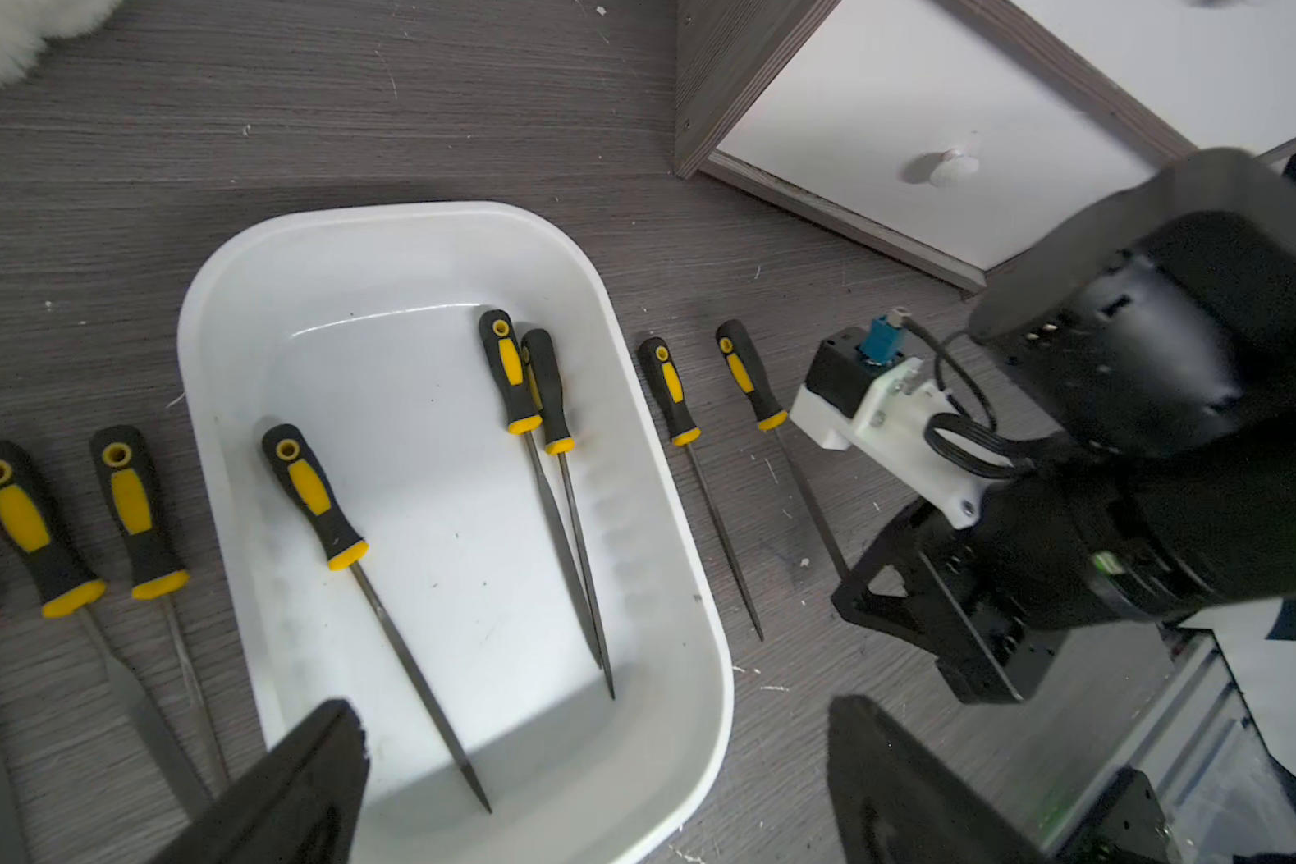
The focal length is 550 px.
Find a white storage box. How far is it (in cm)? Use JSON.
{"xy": [380, 213], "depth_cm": 21.7}
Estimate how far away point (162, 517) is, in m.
0.209
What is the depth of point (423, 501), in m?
0.254
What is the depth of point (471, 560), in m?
0.257
